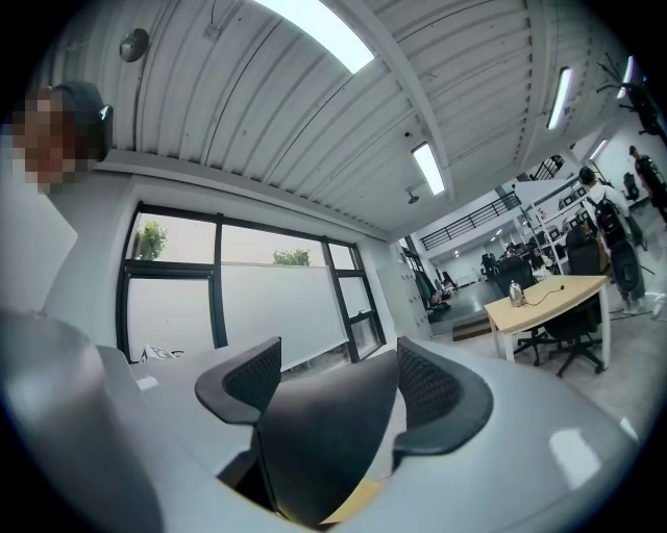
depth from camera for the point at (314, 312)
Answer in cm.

About 205.8 cm.

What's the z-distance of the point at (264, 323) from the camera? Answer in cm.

About 153.9 cm.

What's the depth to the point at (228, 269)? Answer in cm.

About 147.8 cm.

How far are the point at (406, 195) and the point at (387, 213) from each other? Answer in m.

About 0.589 m.

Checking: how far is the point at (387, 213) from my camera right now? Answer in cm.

About 311.4 cm.

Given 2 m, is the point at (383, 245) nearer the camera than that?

No.

